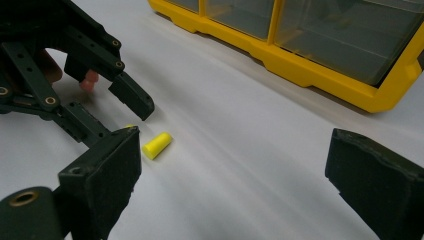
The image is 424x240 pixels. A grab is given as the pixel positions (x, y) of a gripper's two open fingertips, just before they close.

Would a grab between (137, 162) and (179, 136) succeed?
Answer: Yes

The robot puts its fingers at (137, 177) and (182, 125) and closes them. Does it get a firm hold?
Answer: Yes

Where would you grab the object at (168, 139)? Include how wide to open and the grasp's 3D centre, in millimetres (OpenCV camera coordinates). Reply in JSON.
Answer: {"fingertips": [[145, 138], [174, 158]], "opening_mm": 33, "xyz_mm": [-42, 23, 174]}

